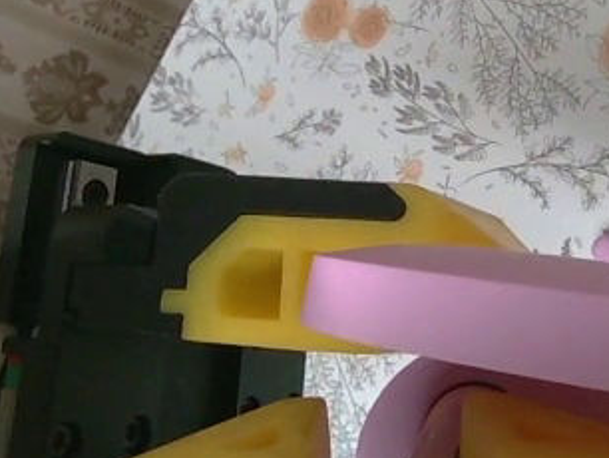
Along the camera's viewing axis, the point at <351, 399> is 0.435 metres out.
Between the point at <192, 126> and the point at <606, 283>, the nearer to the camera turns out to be the point at <606, 283>.
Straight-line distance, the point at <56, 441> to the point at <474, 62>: 0.339 metres.
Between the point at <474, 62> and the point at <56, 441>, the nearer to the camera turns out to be the point at <56, 441>.
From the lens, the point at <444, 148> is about 0.425 metres away.
